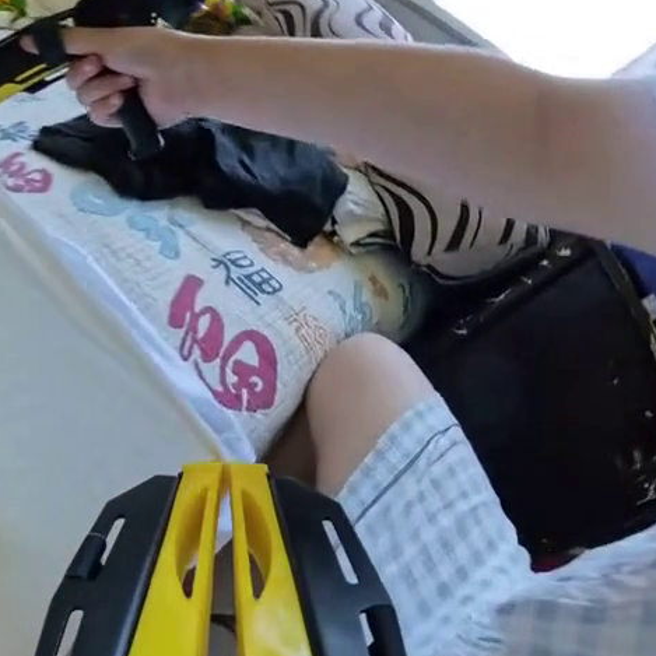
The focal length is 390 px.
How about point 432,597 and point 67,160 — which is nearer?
point 432,597

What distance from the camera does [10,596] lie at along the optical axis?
142mm

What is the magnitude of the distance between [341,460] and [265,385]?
0.111m

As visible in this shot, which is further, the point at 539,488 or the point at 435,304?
the point at 435,304

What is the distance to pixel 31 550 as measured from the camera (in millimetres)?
166

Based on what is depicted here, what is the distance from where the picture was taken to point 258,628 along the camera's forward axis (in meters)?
0.057

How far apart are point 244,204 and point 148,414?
13.99 inches

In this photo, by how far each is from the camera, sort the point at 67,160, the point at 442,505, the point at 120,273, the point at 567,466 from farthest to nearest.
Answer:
1. the point at 567,466
2. the point at 67,160
3. the point at 120,273
4. the point at 442,505

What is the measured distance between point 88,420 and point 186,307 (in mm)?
166

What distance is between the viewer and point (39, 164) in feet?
1.277

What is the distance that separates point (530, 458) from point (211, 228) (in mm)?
618

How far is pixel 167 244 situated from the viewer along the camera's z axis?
1.384 ft

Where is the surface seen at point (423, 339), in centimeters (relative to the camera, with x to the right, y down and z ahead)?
(18.5, 1.6, 77.7)

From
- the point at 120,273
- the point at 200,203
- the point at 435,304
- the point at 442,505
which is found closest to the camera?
the point at 442,505

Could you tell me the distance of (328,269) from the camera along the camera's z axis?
1.941ft

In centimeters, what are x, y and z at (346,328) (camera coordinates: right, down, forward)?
(2.5, -0.1, 54.0)

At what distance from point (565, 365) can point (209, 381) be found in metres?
0.562

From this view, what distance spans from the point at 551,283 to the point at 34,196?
0.736m

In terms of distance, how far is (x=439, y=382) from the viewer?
0.721 meters

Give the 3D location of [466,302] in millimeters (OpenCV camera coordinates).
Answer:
(261, -57, 750)

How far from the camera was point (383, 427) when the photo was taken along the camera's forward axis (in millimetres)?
354

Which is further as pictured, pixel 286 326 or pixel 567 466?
pixel 567 466

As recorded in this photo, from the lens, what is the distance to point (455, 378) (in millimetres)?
710
